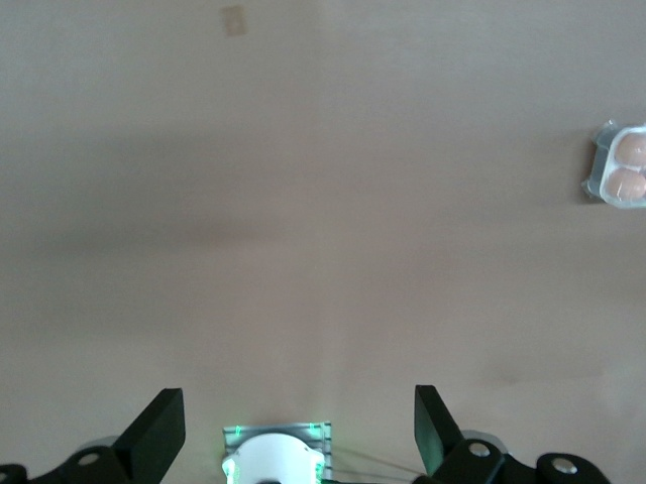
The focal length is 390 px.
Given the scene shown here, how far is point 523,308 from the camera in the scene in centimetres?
63.0

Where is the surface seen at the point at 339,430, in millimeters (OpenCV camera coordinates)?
(25, 337, 715)

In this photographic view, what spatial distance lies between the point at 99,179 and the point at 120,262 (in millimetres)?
119

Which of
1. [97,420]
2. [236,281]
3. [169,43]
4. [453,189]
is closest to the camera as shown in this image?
[169,43]

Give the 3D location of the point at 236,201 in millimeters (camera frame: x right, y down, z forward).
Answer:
(-120, -61, 526)

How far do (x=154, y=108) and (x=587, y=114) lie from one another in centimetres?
55.4

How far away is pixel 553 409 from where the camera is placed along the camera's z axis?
0.730 meters

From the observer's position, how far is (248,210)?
533 millimetres

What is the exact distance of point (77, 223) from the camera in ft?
1.719

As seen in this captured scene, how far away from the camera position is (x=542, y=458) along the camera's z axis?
100 mm

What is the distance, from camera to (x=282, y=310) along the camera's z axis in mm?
601

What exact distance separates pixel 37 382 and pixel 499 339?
2.490 feet

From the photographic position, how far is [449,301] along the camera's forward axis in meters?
0.616

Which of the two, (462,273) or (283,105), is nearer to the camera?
(283,105)

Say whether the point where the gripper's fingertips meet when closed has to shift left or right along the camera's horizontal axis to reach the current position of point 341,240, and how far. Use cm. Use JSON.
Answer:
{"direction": "right", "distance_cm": 3.2}

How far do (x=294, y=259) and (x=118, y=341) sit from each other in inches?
12.10

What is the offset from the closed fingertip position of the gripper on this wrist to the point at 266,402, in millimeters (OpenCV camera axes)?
(-92, 209, 511)

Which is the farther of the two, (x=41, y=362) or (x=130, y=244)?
(x=41, y=362)

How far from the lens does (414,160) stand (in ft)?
1.706

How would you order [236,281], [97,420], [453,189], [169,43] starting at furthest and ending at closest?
[97,420]
[236,281]
[453,189]
[169,43]

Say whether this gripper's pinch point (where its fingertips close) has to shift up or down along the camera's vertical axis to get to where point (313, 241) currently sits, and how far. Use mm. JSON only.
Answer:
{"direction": "up", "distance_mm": 69}

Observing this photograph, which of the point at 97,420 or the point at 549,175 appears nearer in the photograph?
the point at 549,175

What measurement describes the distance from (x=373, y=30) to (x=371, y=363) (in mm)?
493

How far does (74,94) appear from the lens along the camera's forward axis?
459 millimetres

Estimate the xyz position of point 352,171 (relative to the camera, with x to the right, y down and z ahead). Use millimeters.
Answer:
(35, -99, 521)

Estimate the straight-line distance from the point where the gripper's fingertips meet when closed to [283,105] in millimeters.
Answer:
397

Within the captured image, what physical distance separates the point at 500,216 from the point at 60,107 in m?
0.591
